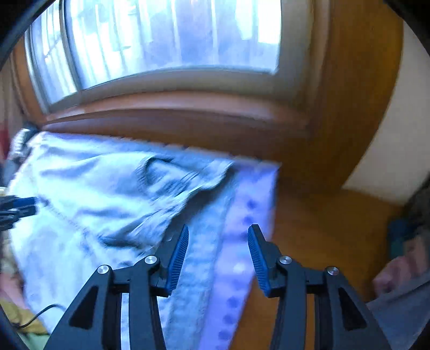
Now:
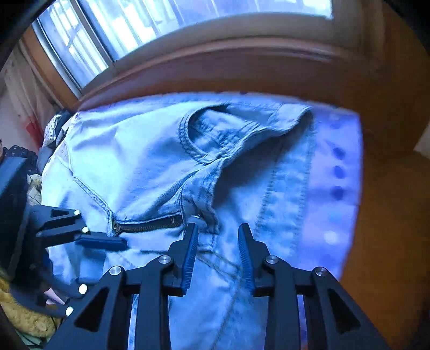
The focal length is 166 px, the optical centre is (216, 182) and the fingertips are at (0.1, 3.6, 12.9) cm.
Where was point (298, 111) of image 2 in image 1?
[224, 166]
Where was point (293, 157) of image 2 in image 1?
[214, 208]
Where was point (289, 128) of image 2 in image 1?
[217, 181]
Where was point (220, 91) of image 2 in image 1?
[167, 142]
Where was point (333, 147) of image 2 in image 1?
[248, 199]
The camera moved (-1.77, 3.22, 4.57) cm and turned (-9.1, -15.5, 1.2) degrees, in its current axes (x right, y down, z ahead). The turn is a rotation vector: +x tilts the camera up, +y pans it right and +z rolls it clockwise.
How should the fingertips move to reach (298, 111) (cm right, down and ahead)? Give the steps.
In image 1: (224, 166)
Lens distortion: too large to triangulate
Estimated depth ≈ 14.3 cm
Right of the camera ≈ 8.4 cm
Down from the camera ≈ -7.2 cm
From the fingertips = (right, down, depth) − fingertips = (8.4, -7.2, 14.3) − (0.1, 3.6, 12.9) = (8.3, -10.8, 1.4) cm
Between the fingers? no
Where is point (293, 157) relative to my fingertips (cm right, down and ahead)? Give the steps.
In image 1: (214, 208)
Lens distortion: too large to triangulate
Estimated depth ≈ 13.2 cm
Right of the camera ≈ 6.6 cm
Down from the camera ≈ -2.1 cm
From the fingertips = (right, down, depth) − fingertips = (6.6, -2.1, 13.2) − (0.1, 3.6, 12.9) = (6.5, -5.7, 0.3) cm
Between the fingers? no
